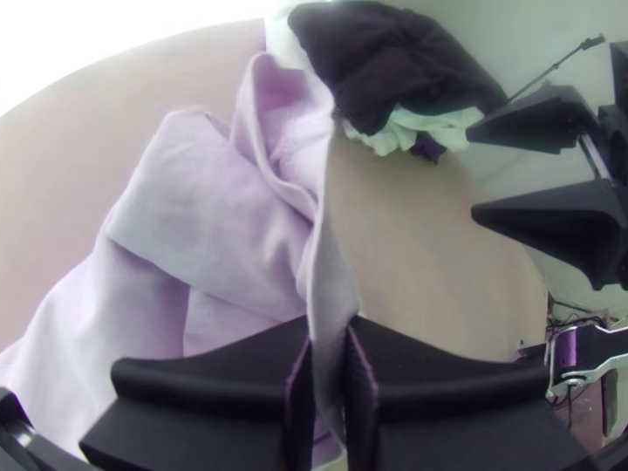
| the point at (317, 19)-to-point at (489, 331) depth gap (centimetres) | 9.7 |
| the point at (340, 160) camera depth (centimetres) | 32.4 |
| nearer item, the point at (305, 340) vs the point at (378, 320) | point at (305, 340) |
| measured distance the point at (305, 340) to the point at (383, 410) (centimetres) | 4.0 |
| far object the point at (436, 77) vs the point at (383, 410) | point at (436, 77) |
